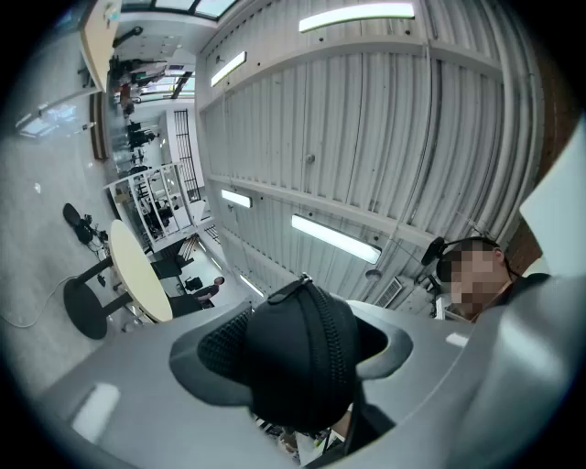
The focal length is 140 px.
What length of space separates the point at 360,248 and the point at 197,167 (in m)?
9.865

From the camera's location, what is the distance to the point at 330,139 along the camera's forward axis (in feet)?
4.552

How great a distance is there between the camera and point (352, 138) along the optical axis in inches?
48.99

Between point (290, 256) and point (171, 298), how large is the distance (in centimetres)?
218.2

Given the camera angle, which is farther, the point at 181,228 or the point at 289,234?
the point at 181,228

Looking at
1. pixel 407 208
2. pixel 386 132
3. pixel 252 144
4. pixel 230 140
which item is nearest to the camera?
pixel 386 132

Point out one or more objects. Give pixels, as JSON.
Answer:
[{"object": "pouch", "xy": [301, 362]}]

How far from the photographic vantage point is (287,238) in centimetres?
262.3

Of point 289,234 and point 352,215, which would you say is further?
point 289,234

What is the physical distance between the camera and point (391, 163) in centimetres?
111.4

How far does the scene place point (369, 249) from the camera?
1.281m

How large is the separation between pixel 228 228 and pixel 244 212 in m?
1.505

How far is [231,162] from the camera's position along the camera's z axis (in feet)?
9.111

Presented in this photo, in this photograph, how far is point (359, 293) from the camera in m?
2.055

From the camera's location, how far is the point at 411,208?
1.153 meters

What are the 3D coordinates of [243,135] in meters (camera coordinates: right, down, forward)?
(-0.912, -1.844, 2.201)

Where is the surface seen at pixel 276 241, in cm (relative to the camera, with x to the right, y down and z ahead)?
(-31.1, 17.4, 289.6)

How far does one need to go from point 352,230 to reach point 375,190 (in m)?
0.591
